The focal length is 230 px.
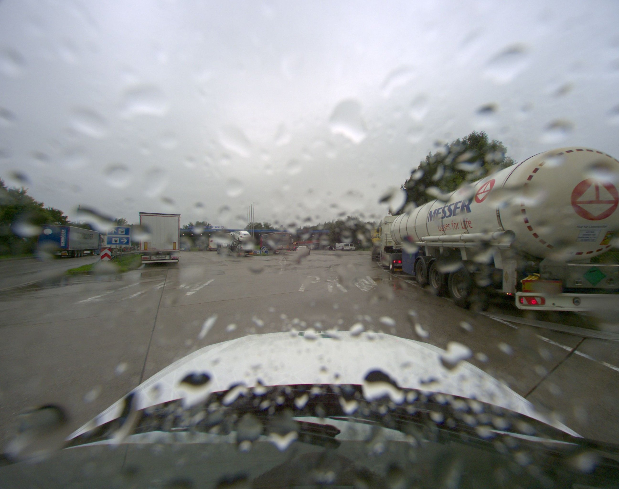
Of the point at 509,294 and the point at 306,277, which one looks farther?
the point at 306,277

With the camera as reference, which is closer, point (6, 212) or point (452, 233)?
point (452, 233)

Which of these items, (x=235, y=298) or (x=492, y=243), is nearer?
(x=492, y=243)

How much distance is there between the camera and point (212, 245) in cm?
6966

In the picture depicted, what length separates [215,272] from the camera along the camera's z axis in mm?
13147

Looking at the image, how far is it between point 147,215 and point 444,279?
19.4 m

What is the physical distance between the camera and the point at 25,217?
2996 centimetres

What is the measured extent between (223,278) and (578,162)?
1120 cm

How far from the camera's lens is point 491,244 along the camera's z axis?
4.73 m

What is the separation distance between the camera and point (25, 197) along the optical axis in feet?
101

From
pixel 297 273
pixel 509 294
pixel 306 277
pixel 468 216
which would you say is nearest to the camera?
pixel 509 294

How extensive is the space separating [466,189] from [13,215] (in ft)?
154

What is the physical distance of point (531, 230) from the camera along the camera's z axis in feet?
13.5

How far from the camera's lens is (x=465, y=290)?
17.3 feet

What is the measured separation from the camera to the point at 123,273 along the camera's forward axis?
1620 centimetres

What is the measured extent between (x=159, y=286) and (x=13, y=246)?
156ft

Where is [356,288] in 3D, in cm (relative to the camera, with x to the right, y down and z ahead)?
(145, 152, 778)

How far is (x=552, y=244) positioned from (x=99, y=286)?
849 inches

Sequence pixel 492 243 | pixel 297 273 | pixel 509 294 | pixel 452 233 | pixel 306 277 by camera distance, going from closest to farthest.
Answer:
1. pixel 509 294
2. pixel 492 243
3. pixel 452 233
4. pixel 306 277
5. pixel 297 273

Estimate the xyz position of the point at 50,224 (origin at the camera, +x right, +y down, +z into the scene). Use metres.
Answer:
(-37.86, -2.68, 33.32)

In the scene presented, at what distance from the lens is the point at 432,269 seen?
727 centimetres

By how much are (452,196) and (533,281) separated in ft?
11.8

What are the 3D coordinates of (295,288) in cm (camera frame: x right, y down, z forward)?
(-65, 155, 812)
